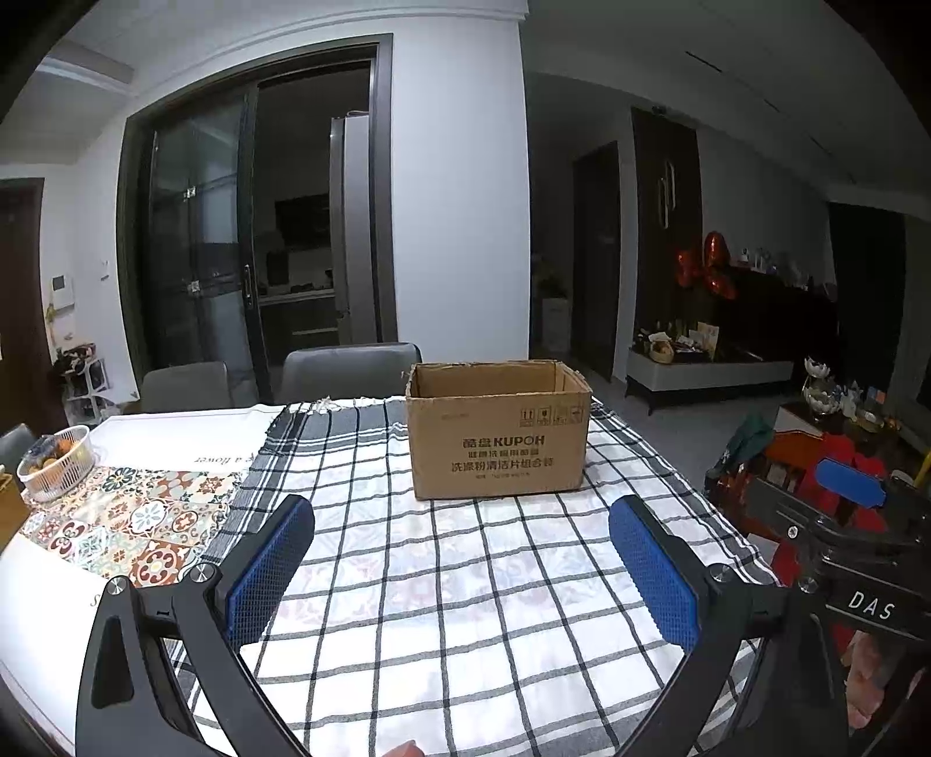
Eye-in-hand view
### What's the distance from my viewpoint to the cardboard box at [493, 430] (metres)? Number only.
0.437

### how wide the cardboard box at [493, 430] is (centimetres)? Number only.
22.7

